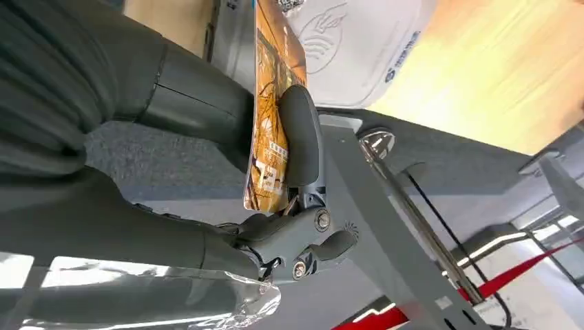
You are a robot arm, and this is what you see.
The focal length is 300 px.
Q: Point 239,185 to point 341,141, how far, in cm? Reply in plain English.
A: The distance from point 239,185 to point 341,141 is 58.9 cm.
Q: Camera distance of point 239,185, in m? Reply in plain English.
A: Point 239,185 has a depth from the camera of 1.601 m.
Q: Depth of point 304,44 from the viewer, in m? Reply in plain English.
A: Along the camera's viewing axis, point 304,44 is 0.158 m out.
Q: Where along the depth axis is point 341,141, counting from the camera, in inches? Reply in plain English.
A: Looking through the camera, point 341,141 is about 57.9 in away.
